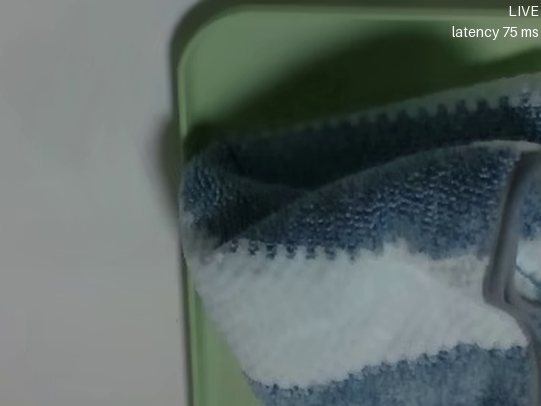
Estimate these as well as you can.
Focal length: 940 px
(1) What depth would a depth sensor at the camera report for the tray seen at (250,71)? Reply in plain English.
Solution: The tray seen at (250,71) sits 39.3 cm from the camera.
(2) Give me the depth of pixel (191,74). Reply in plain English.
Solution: From where the picture was taken, pixel (191,74) is about 39.4 cm away.
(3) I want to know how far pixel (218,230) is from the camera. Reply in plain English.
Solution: Seen from the camera, pixel (218,230) lies at a depth of 37.1 cm.
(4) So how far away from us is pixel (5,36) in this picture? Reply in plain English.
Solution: Seen from the camera, pixel (5,36) lies at a depth of 38.9 cm.
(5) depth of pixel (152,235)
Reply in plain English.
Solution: Pixel (152,235) is at a depth of 44.8 cm.
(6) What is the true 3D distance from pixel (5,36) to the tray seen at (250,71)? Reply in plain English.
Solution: The Euclidean distance from pixel (5,36) to the tray seen at (250,71) measures 10.3 cm.
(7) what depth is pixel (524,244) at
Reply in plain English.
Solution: In this image, the depth of pixel (524,244) is roughly 35.6 cm.
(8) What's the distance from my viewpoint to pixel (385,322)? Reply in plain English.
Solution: The camera sees pixel (385,322) at a depth of 37.4 cm.
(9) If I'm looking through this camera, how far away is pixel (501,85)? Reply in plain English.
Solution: Seen from the camera, pixel (501,85) lies at a depth of 37.4 cm.
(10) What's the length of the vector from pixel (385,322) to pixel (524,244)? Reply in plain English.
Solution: Pixel (524,244) lies at a distance from pixel (385,322) of about 6.1 cm.
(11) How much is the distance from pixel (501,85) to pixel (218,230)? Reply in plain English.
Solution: In the real scene, pixel (501,85) and pixel (218,230) are separated by 12.6 cm, point to point.
